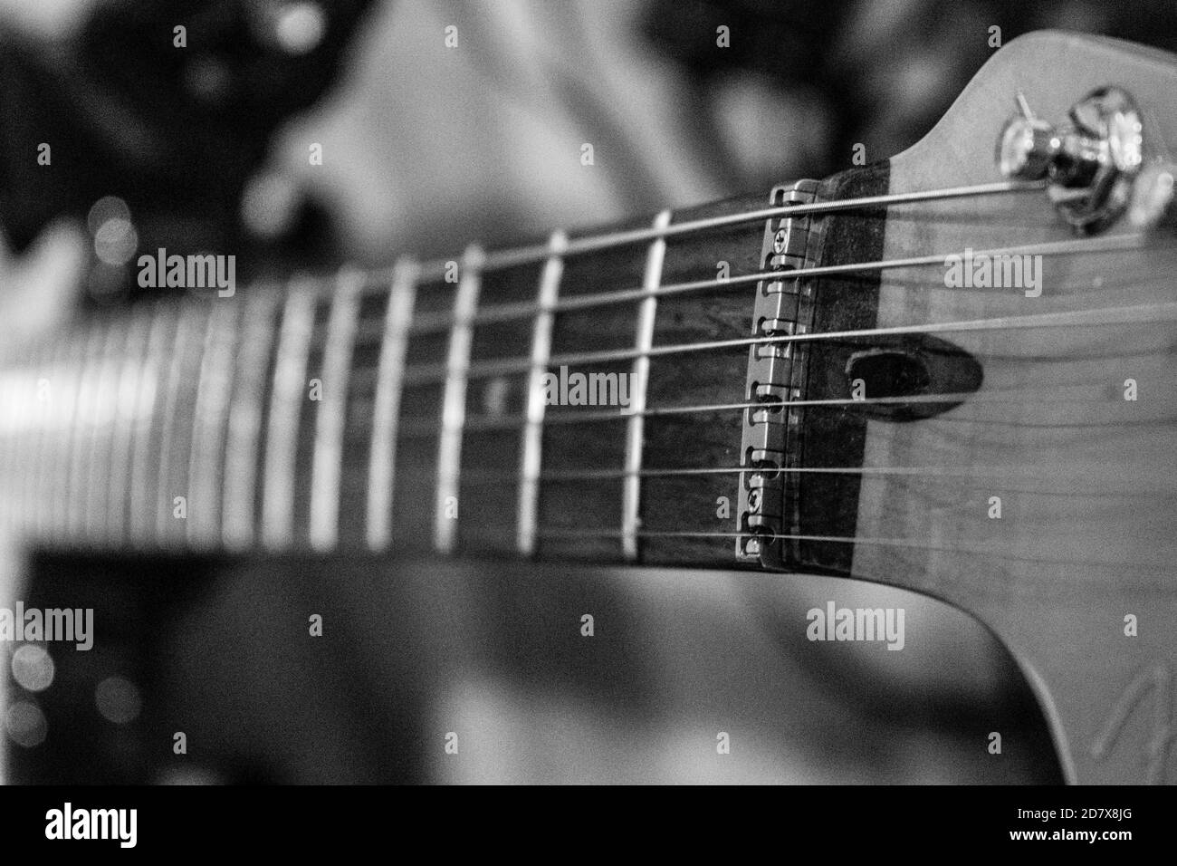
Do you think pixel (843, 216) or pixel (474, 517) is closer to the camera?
Pretty sure it's pixel (843, 216).
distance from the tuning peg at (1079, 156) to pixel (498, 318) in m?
0.108m
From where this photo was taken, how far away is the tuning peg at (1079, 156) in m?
About 0.197m from the camera.
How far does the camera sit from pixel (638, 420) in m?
Looks like 0.244m.
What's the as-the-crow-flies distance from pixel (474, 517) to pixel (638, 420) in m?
That's roughly 0.043m.
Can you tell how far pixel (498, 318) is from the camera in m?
About 0.276m from the camera.
